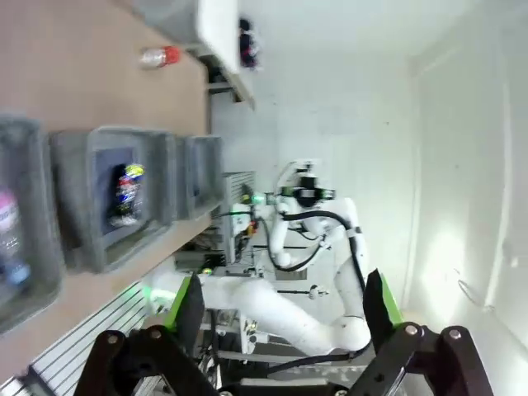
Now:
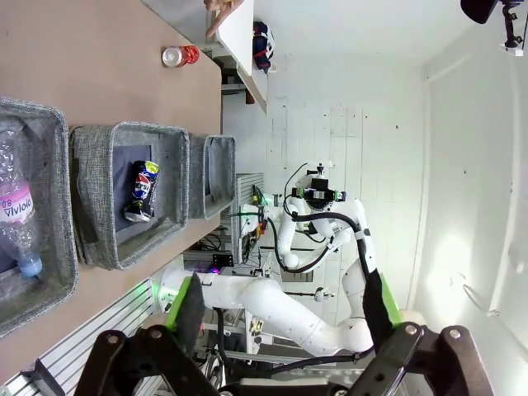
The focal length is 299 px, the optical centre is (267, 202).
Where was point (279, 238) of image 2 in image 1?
[271, 237]
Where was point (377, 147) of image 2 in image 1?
[367, 143]
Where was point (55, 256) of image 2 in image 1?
[40, 263]
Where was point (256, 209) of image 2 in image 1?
[247, 208]
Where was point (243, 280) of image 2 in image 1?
[236, 280]
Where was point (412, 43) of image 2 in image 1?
[401, 38]
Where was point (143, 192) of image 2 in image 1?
[127, 196]
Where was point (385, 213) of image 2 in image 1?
[377, 209]
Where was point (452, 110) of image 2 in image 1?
[442, 105]
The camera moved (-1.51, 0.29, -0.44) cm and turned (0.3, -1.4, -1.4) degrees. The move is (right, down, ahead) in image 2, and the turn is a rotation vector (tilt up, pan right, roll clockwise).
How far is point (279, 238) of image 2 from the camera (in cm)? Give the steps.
In image 1: (271, 237)
Lens distortion: small
With the camera's turn undone = (271, 237) rotated by (-0.3, 1.4, 1.4) degrees = (277, 239)
Disparity in x = 277 - 279 = -2 px, too small to triangulate
Depth ~ 194.5 cm
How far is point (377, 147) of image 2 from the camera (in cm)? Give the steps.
In image 1: (367, 143)
Lens distortion: too large to triangulate
Depth ~ 329.5 cm
